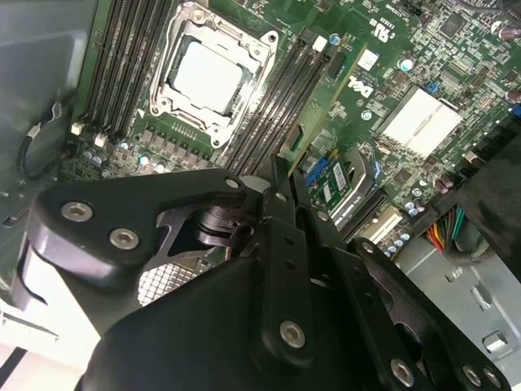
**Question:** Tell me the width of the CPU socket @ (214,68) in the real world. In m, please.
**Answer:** 0.079

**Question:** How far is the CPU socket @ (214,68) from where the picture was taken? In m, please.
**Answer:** 0.237

